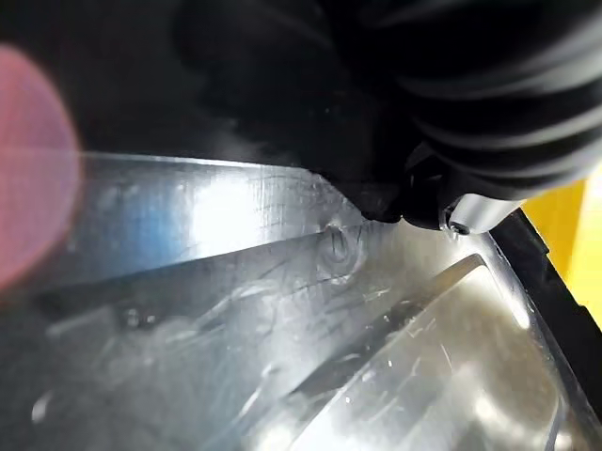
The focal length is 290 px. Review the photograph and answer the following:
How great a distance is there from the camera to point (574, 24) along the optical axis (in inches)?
3.12

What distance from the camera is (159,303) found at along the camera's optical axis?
0.274 feet

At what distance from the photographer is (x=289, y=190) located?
10.9 centimetres

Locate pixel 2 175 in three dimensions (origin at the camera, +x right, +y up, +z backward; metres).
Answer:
(-0.065, 0.014, -0.062)

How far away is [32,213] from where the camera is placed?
0.066 meters

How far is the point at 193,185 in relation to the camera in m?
0.089

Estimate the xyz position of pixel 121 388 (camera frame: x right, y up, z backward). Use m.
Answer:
(-0.048, -0.038, -0.076)

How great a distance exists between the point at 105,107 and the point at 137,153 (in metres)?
0.012

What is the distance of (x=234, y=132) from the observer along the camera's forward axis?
93 millimetres

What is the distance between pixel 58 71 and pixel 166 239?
4.4 centimetres

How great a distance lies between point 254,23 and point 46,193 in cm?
6.7

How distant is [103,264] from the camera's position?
75 mm

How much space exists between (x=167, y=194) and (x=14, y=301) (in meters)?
0.042

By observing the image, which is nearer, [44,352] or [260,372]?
[44,352]

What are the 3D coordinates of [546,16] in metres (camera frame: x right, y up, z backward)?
(0.067, 0.063, -0.081)

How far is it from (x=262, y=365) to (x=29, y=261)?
0.070 meters

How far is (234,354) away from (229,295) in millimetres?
19

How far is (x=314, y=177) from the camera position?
11.5 centimetres

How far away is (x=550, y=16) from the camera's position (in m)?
0.081

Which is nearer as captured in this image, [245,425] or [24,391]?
[24,391]

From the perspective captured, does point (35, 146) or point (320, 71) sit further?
point (320, 71)
